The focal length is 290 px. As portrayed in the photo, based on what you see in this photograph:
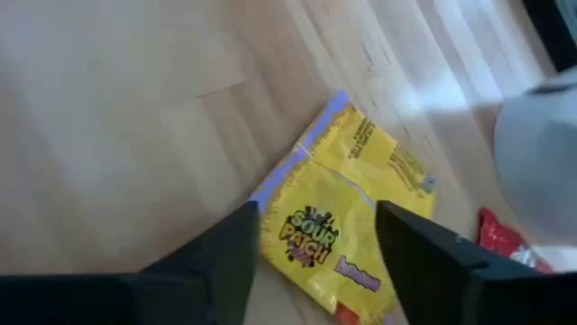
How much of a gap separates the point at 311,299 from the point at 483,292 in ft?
0.253

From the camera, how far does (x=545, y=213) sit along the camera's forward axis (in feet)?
0.569

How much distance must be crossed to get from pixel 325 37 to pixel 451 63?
99 mm

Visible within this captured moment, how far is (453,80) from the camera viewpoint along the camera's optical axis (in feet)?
0.629

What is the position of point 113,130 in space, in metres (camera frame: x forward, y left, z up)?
(0.101, 0.063, 0.011)

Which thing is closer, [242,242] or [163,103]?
[242,242]

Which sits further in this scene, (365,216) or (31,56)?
(365,216)

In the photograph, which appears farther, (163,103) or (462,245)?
(163,103)

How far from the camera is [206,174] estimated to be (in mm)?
112

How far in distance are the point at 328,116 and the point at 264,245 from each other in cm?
6.4

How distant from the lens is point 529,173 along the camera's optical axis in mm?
173

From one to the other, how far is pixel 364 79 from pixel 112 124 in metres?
0.120

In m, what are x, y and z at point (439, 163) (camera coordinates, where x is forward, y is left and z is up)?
(0.169, -0.084, -0.001)

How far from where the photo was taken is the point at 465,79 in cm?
19.8

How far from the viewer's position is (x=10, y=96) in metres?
0.091

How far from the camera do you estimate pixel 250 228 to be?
87 millimetres

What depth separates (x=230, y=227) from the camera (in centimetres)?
8.1

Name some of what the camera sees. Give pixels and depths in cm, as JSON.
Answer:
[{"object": "yellow packet", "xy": [339, 213], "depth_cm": 12.3}]
